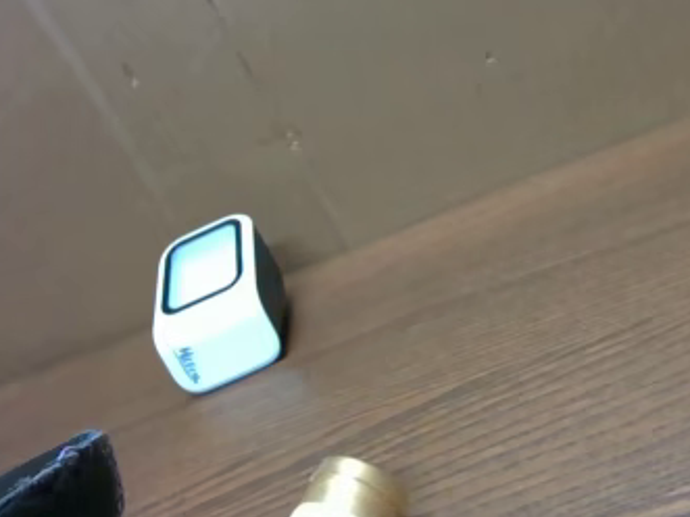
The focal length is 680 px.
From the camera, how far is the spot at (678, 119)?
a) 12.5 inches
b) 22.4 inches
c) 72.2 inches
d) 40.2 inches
b

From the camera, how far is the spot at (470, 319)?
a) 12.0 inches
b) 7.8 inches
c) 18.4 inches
c

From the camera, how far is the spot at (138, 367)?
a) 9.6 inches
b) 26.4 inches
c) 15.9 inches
b

